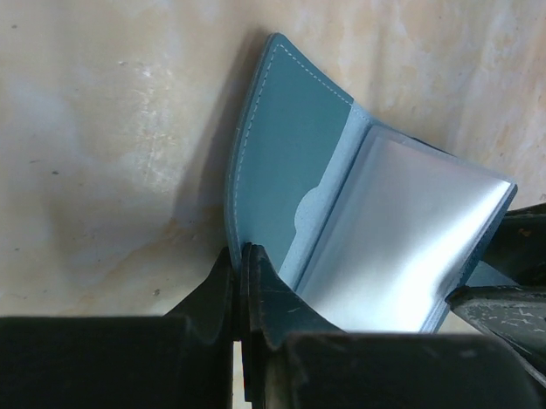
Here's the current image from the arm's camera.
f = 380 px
Query: How far does the camera sit from pixel (268, 266)? In inches, please.
Result: 4.8
Query: farther from camera: pixel (479, 274) or pixel (423, 229)?
Result: pixel (479, 274)
Query: i need the depth for pixel (307, 153)
In inches, please.
Result: 6.4
Query: For this image, determine the depth of pixel (279, 216). In inches, please.
Result: 6.4
Query: Need depth of pixel (524, 282) from the camera. In inches, please.
Result: 8.6
